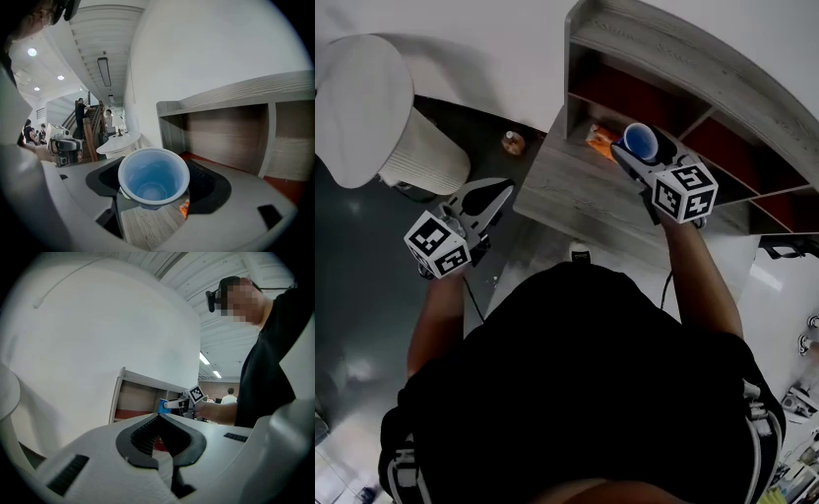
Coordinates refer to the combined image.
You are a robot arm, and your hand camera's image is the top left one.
Report the depth value at the shelf at (221, 133). In cm, please. Digits only.
20
The blue cup at (153, 177) is how far from the camera (cm)? Digits only.
10
Find the distance between point (182, 165) and the camera. In cm, please. Digits only.
8
Tell me how far into the scene point (182, 183) sits, measured from the camera. In cm, please. Digits only.
7
Less than 60 centimeters between the lens and point (199, 142)? Return a boolean.
True
Camera distance of point (148, 168) (cm)? Digits only.
10
Find the real distance, not the image one, between point (199, 142) and the shelf at (221, 133). In cm, please. Digits only.
11
What depth does the camera see point (173, 167) at (cm)? Digits only.
9
